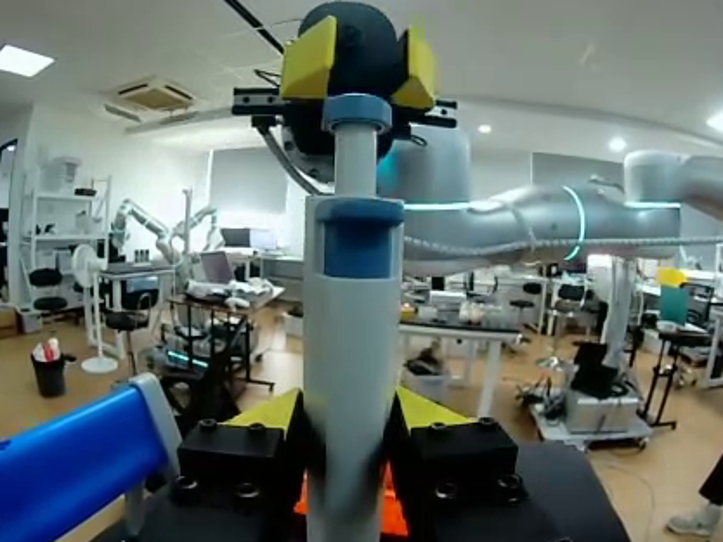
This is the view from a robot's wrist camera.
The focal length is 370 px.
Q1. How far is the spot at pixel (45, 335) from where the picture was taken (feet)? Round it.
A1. 9ft

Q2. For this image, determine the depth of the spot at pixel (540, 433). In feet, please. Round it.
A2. 6ft

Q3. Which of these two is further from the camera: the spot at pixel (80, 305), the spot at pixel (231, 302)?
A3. The spot at pixel (80, 305)

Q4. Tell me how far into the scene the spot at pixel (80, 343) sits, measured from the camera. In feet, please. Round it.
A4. 9ft

